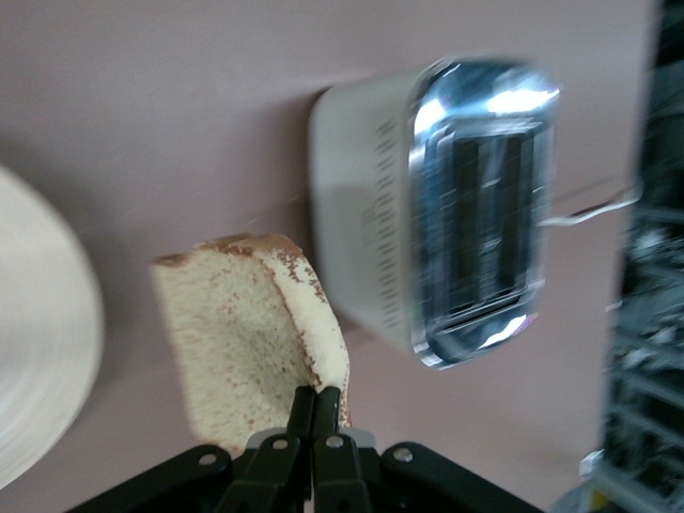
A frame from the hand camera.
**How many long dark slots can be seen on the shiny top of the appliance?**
There are two long dark slots.

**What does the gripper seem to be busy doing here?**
Moving bread to or from a toaster.

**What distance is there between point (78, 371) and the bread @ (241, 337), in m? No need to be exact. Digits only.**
0.24

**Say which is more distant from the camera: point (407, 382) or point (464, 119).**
point (407, 382)

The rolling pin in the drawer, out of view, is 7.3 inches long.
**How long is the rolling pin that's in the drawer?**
7.3 inches.

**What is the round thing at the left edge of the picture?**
It looks like a pale, round plate.

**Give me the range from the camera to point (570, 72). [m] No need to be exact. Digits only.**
0.62

